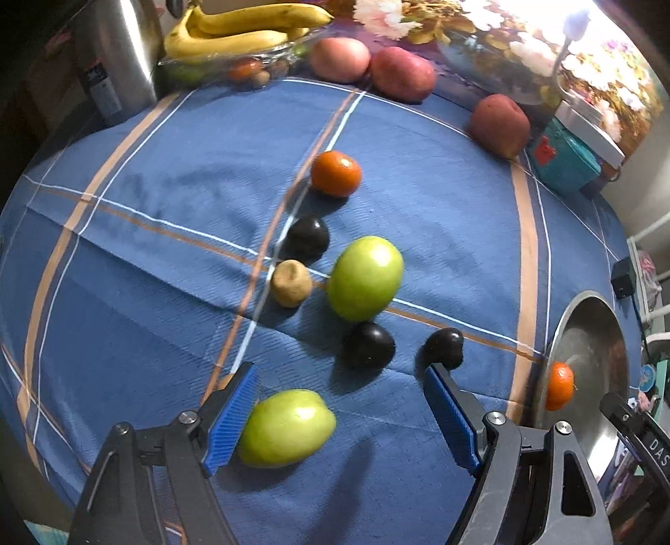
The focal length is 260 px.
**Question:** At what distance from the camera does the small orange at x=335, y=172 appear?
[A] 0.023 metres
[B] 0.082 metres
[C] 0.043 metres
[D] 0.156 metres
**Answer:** D

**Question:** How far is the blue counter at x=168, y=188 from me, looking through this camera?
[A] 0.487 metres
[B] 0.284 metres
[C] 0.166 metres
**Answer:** C

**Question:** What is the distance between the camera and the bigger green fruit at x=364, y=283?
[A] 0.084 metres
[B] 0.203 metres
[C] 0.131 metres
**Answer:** C

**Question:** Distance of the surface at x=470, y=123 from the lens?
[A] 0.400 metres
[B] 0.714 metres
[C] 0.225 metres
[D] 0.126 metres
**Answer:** C

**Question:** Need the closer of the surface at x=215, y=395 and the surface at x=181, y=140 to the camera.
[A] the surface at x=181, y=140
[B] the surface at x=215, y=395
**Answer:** B

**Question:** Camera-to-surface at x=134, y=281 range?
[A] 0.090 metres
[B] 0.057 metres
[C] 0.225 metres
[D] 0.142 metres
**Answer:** D

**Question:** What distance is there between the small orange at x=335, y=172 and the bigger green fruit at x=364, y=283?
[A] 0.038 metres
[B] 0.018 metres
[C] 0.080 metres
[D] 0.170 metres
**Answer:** C

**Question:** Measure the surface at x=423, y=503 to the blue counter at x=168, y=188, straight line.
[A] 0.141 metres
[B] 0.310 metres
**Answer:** B

